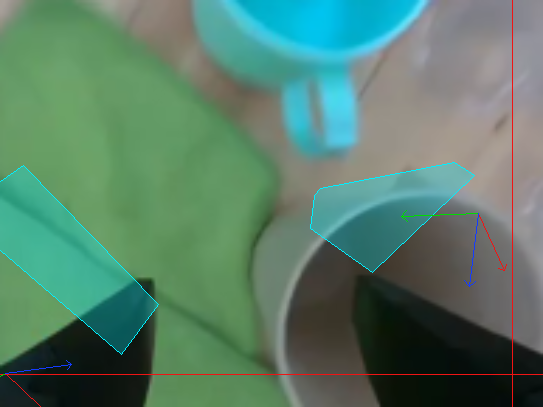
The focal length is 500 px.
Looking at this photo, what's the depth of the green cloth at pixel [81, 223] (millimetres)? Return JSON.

{"estimate_mm": 236}

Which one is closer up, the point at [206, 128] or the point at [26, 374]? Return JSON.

{"estimate": "point at [26, 374]"}

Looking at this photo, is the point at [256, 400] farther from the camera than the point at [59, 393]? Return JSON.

{"estimate": true}

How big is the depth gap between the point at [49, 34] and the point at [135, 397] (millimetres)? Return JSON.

{"estimate_mm": 143}

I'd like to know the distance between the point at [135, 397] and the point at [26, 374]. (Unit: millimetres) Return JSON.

{"estimate_mm": 29}

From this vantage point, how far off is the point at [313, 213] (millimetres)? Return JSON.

{"estimate_mm": 238}

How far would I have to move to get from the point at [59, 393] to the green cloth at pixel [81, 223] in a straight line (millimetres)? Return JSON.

{"estimate_mm": 194}

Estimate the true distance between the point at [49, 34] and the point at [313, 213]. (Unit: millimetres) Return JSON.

{"estimate_mm": 154}

